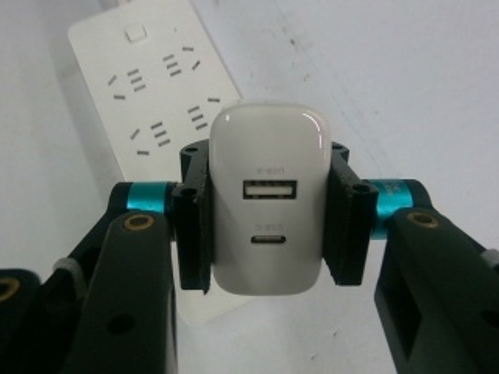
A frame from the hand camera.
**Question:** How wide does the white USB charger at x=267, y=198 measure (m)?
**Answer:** 0.03

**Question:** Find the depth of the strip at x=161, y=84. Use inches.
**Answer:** 9

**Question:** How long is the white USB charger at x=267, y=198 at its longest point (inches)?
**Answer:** 2

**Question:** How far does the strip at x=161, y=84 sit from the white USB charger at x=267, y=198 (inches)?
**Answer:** 6

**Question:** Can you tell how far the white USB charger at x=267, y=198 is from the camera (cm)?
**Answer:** 9

